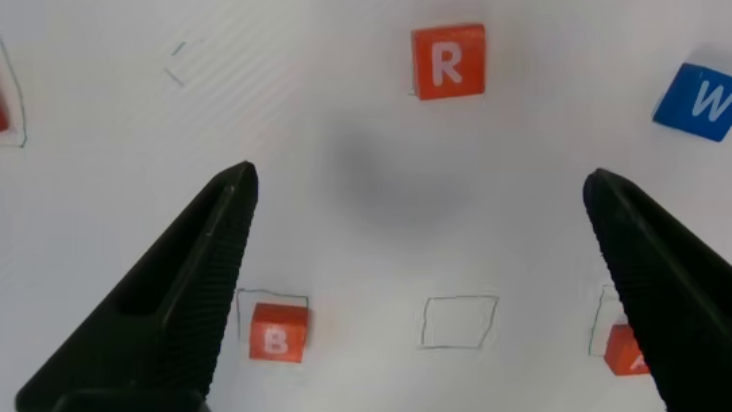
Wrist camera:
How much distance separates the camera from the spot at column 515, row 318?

26.4 centimeters.

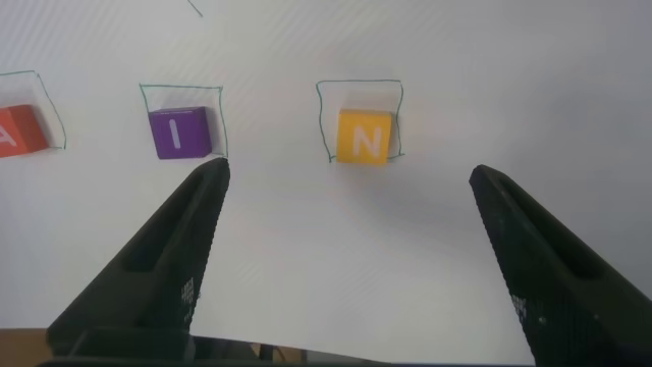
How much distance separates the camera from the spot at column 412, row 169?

21.0 centimeters.

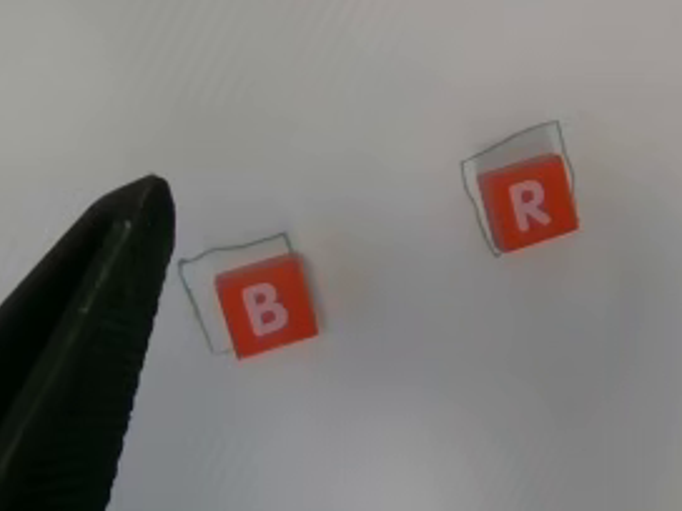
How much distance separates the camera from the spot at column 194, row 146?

28.7 centimeters.

